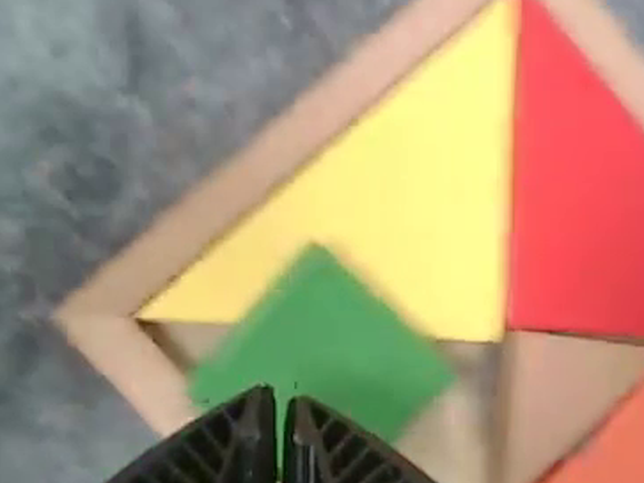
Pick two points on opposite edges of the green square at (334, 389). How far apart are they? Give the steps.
Actual span ≈ 3.7 cm
Endpoints: (248, 311), (391, 441)
Apparent span = sqrt((391 - 248)^2 + (441 - 311)^2) = 193 px
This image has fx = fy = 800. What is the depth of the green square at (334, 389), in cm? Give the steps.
Distance = focal length * actual span / apparent span = 800 * 3.7 / 193 = 15.3 cm
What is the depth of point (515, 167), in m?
0.160
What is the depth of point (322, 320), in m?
0.152
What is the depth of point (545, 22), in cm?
16.2
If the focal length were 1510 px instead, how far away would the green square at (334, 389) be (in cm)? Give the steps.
Distance = focal length * actual span / apparent span = 1510 * 3.7 / 193 = 28.9 cm
